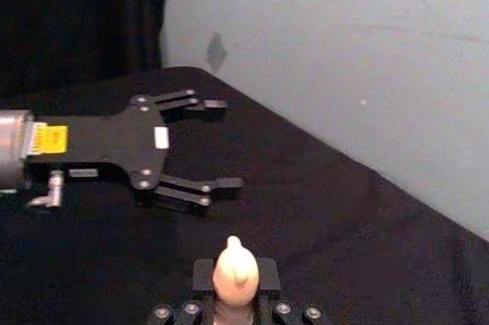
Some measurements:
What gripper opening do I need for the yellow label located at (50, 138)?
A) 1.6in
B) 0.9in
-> B
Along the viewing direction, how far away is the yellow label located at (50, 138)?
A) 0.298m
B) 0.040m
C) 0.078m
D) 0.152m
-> A
